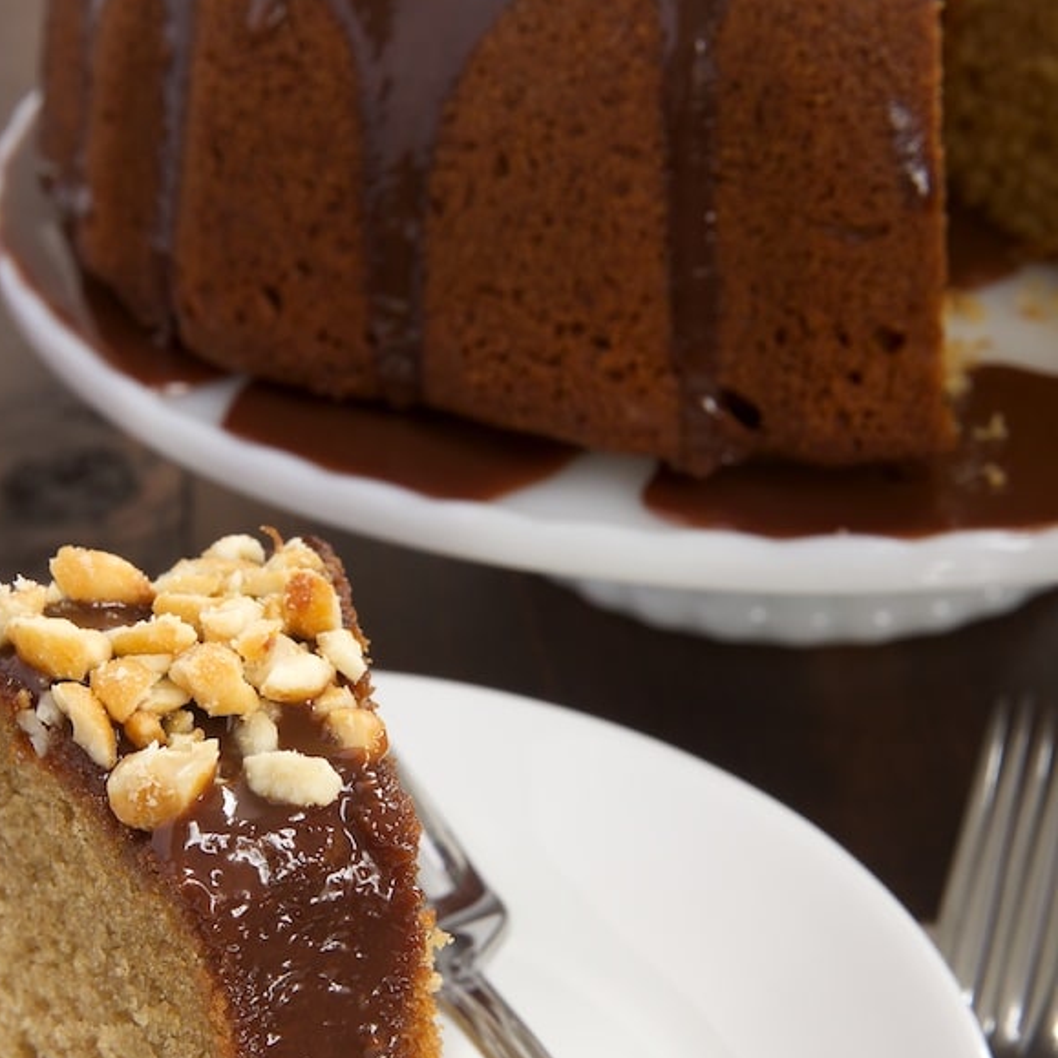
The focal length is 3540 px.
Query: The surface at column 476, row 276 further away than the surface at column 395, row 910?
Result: Yes
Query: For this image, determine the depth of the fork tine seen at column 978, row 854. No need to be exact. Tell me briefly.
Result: About 47 centimetres from the camera.
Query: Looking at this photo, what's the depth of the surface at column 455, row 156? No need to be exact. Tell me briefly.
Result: Close to 50 centimetres.
